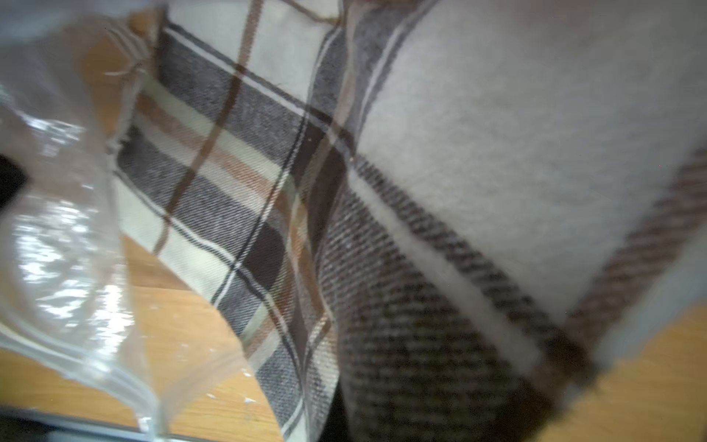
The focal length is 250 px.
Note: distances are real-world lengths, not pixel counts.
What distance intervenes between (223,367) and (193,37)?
0.305 metres

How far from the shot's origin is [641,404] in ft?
0.872

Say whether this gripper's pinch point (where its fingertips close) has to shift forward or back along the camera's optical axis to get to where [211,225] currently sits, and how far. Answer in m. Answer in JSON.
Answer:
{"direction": "forward", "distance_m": 0.088}

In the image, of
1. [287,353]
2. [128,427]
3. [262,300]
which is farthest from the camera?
[128,427]

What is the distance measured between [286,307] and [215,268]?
73mm

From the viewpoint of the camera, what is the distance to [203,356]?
28.8 centimetres

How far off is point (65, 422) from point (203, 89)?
0.434m

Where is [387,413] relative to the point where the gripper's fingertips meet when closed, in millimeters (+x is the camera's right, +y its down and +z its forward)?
(6, -12, -43)

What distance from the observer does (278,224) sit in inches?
6.53

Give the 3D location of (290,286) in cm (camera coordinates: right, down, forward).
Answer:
(-3.9, 3.8, 15.3)

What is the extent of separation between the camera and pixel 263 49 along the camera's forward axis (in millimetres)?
171

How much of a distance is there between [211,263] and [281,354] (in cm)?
8.5

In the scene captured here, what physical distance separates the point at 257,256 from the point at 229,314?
51 millimetres

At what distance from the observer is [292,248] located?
14.9 centimetres

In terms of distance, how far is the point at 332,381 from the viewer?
0.281ft

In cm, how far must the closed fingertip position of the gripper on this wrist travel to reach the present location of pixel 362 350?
4.1

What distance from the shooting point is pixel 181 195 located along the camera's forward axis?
0.187 m

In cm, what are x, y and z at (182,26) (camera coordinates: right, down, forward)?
(-12.4, -13.0, 17.8)

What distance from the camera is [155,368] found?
0.292 meters

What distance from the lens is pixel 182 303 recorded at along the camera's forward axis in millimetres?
279

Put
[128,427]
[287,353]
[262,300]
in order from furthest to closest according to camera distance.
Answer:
1. [128,427]
2. [262,300]
3. [287,353]

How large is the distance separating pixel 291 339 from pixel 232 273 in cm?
7.2

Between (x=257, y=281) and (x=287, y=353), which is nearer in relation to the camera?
(x=287, y=353)

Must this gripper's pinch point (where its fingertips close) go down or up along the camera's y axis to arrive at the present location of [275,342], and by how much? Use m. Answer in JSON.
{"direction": "down", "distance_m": 0.025}

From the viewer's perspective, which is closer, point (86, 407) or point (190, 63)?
point (190, 63)

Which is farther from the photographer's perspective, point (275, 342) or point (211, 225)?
point (211, 225)

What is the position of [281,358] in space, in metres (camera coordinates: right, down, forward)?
(-0.046, 0.082, 0.156)
